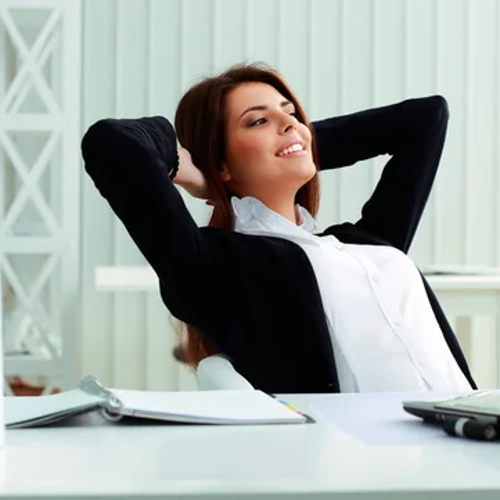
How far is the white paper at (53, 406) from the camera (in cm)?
307.2
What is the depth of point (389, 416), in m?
3.118
